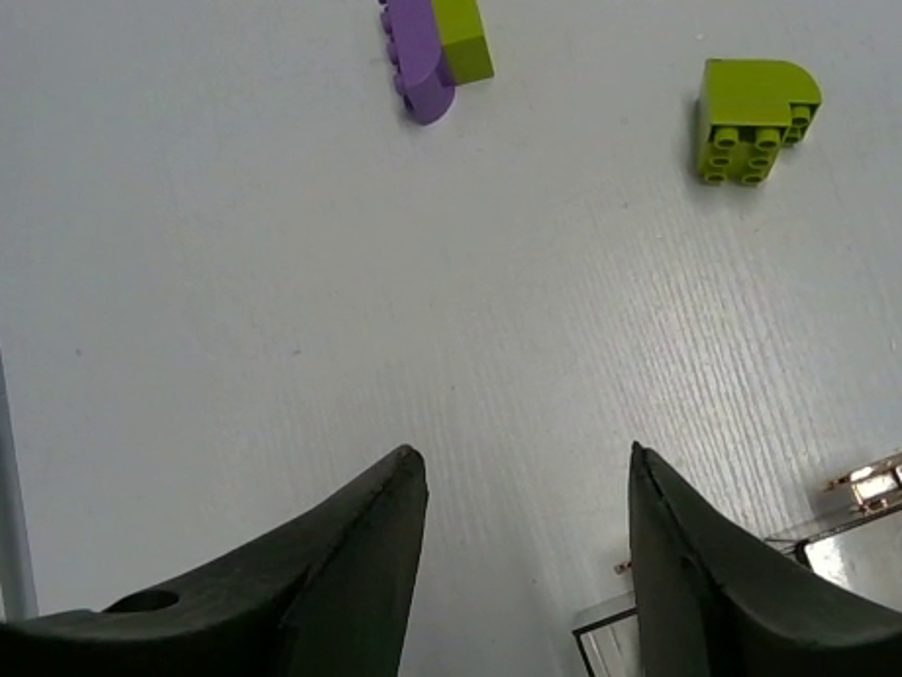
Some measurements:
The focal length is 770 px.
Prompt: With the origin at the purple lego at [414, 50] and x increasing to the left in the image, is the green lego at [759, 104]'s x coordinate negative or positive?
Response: negative

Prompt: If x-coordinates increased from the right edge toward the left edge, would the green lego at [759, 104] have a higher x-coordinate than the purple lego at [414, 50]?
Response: no

